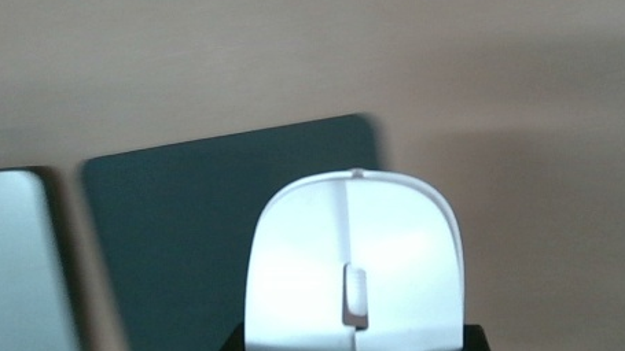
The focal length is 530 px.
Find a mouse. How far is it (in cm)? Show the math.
Position in the image: (355, 298)
Edges: (245, 329), (462, 329)
Size in the image = 462 - 245 = 217 px
Real size ≈ 5.5 cm
Depth = focal length · real size / size in the image = 530 · 5.5 / 217 = 13.4 cm
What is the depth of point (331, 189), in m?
0.13
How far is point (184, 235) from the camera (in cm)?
28.2
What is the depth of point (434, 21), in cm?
25.9
